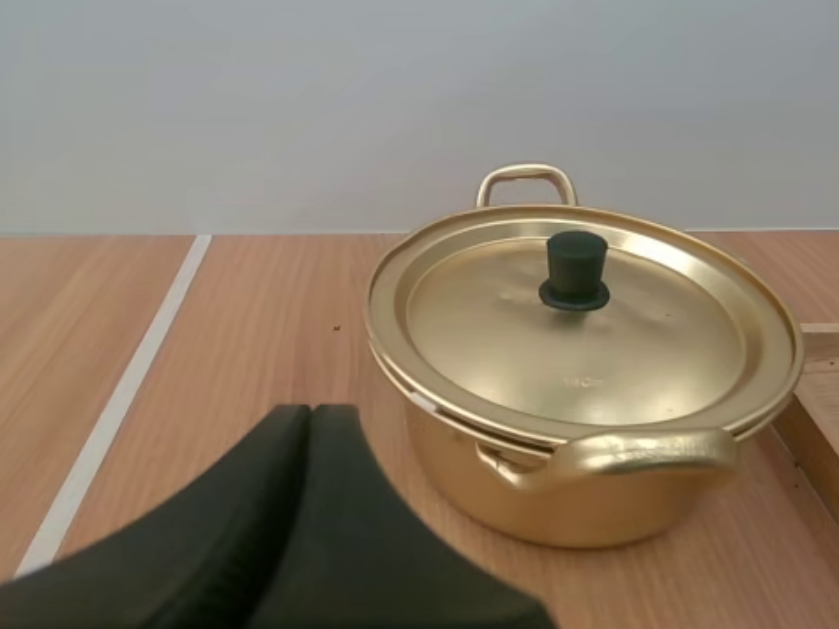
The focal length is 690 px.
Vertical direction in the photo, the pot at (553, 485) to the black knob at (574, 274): up.
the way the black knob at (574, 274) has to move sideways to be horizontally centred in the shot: left.
